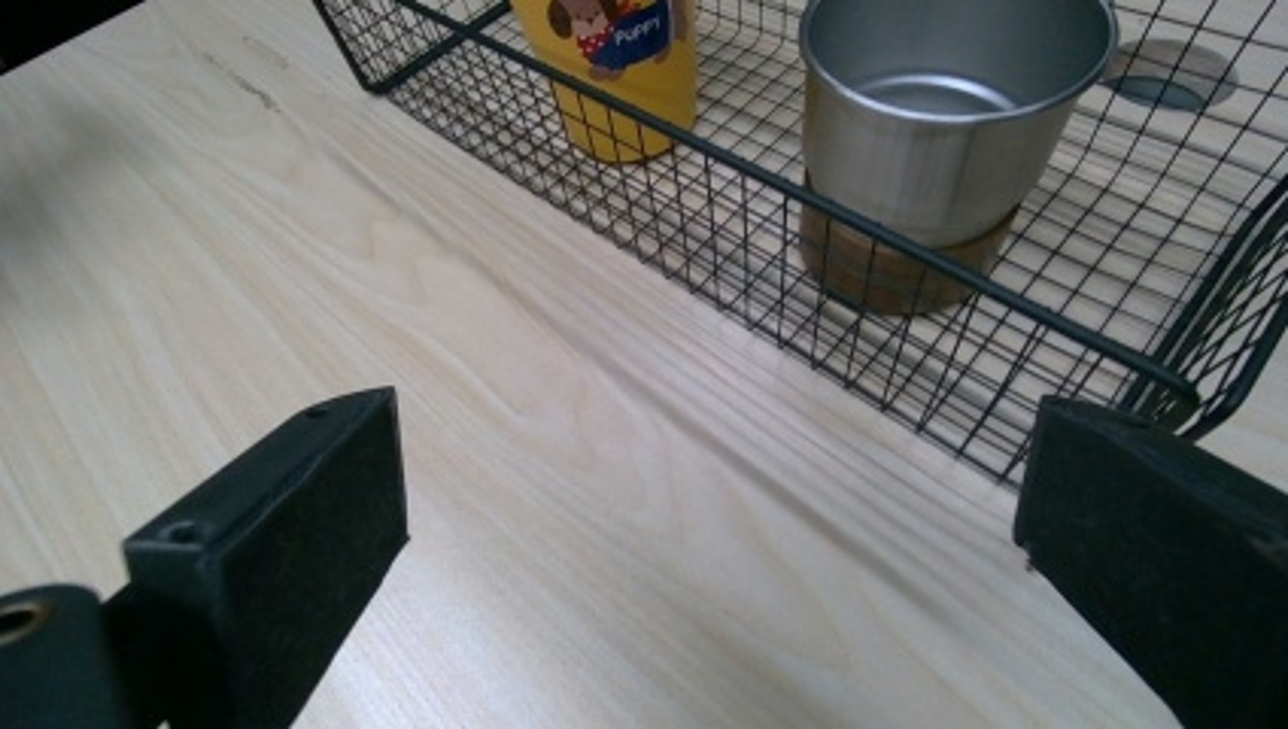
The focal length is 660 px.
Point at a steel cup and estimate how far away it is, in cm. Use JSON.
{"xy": [946, 129], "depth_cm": 15.6}
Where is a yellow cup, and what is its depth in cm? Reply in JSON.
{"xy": [609, 68], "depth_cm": 24.6}
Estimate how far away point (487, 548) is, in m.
0.21
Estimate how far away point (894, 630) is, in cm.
17.6
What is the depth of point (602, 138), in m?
0.28
